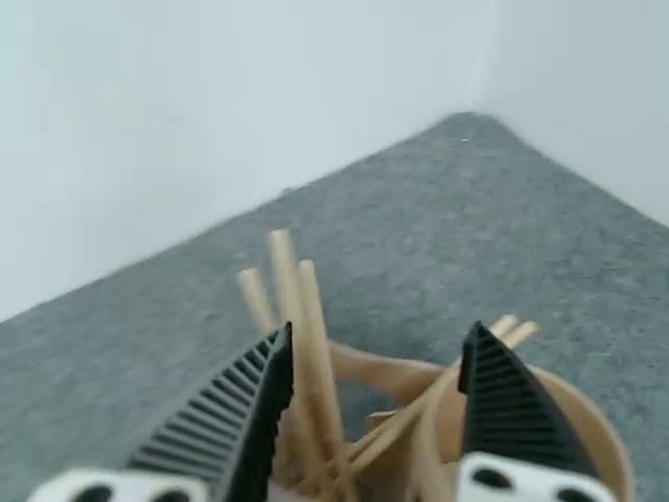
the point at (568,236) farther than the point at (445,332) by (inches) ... 3.4
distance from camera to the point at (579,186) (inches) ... 21.8
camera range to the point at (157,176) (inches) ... 16.0
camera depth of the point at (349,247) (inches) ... 18.6
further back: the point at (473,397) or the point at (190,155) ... point at (190,155)
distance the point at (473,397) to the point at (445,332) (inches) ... 12.8
